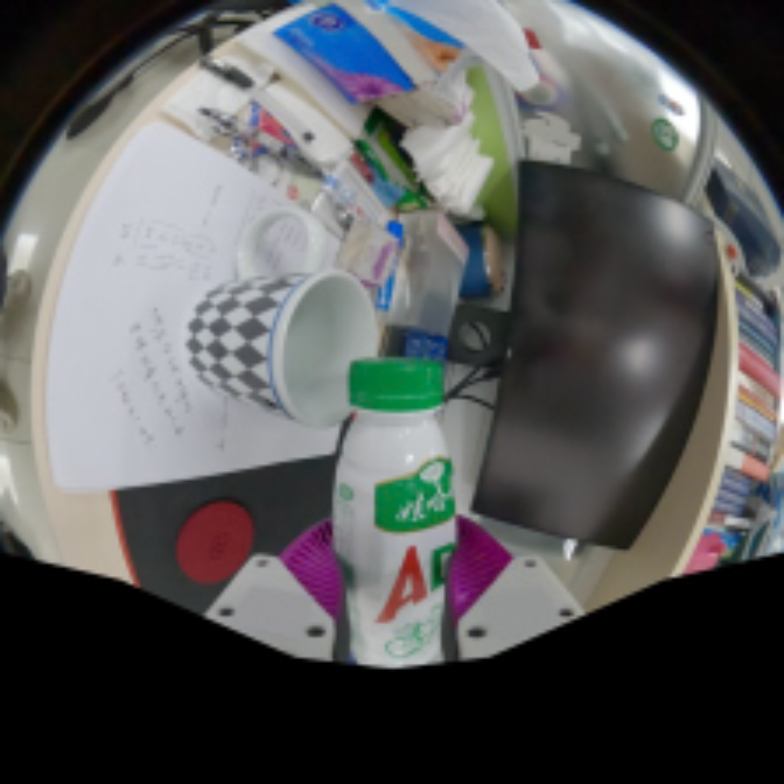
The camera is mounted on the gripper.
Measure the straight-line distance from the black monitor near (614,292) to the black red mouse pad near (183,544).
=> About 20.9 inches.
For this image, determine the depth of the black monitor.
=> About 11.9 inches.
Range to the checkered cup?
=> About 7.5 inches.
